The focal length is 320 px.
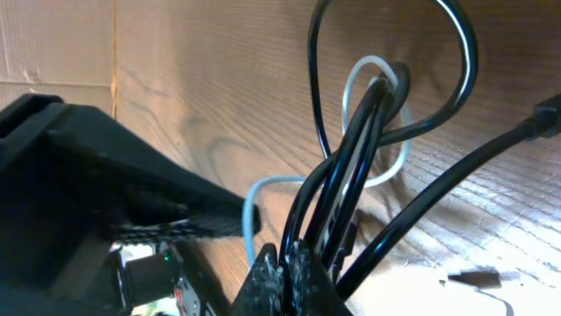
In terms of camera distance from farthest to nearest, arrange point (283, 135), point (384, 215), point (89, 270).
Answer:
point (283, 135)
point (384, 215)
point (89, 270)

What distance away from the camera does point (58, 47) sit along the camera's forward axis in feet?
2.435

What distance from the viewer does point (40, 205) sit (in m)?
0.110

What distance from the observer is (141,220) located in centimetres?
12.9

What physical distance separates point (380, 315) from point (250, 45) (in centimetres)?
24.5

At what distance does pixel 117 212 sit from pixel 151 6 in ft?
1.708

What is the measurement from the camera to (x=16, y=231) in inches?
3.99

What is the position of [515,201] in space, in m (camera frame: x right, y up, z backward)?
(0.102, -0.019, -0.139)

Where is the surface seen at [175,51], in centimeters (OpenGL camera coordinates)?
(-15.2, 15.4, -46.5)

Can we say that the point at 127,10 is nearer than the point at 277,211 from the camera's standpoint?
No

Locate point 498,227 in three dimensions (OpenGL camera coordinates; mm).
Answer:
(99, -31, -145)

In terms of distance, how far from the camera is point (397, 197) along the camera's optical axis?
0.611ft

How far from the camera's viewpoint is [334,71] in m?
0.219

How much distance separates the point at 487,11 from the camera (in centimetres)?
14.2

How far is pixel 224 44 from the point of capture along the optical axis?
1.123 ft

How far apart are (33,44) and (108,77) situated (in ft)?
0.537

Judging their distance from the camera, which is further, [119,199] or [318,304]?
[119,199]

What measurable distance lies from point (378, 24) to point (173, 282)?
41.0cm

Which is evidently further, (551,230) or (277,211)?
(277,211)

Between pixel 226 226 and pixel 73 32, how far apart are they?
84.8 centimetres

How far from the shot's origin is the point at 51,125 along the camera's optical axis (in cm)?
11.0

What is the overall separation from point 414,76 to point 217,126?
24.4cm

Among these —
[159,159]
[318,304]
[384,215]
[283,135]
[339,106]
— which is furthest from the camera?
[283,135]
